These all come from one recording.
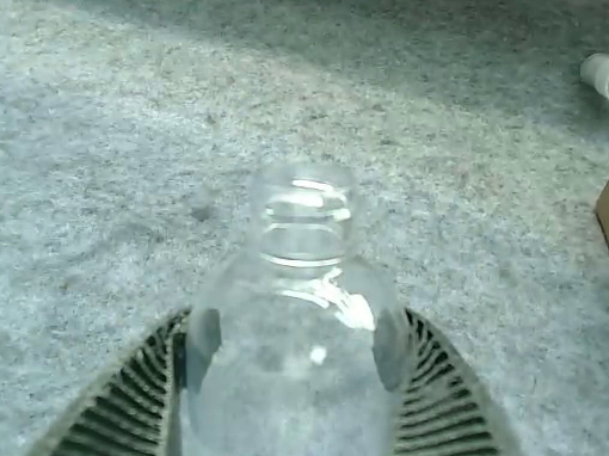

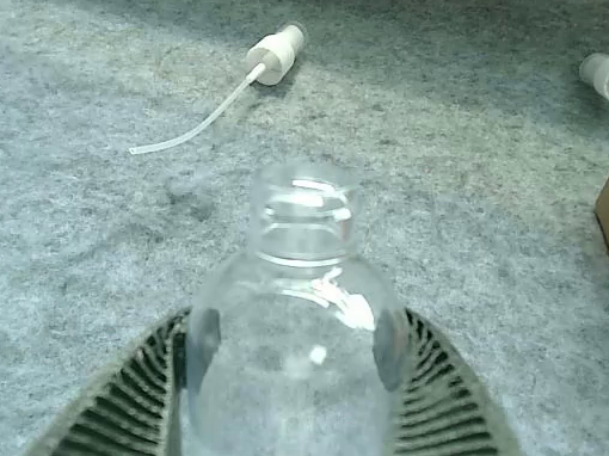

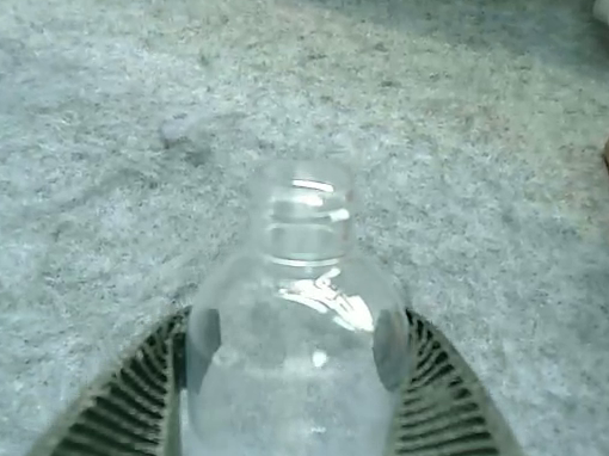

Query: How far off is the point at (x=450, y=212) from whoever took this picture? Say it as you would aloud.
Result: nine inches
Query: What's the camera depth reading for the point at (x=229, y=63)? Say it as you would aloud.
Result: eleven inches
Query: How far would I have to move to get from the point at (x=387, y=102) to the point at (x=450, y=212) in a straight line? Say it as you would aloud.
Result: three inches
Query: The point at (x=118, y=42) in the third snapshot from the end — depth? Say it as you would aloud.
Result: thirteen inches
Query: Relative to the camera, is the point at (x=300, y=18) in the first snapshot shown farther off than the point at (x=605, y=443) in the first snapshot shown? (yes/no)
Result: yes
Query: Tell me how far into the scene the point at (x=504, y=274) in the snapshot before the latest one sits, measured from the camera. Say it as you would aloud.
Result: nine inches
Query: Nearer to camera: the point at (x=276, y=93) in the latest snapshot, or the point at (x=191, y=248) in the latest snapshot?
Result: the point at (x=191, y=248) in the latest snapshot
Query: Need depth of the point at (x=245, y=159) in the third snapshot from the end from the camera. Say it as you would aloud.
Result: ten inches
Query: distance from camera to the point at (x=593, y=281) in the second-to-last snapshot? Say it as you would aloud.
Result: nine inches
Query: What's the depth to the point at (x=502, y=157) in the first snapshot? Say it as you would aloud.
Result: eleven inches
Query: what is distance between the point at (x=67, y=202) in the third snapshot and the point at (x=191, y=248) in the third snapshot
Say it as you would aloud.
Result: two inches
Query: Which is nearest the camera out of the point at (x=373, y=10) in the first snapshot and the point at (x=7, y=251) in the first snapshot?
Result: the point at (x=7, y=251) in the first snapshot
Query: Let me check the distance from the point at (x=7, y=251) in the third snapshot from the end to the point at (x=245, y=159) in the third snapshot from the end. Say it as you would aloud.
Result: four inches
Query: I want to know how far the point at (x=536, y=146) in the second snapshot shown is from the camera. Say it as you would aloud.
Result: eleven inches
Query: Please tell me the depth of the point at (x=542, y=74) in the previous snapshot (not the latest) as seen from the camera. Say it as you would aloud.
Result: twelve inches
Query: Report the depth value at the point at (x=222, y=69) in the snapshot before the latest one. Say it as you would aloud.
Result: twelve inches
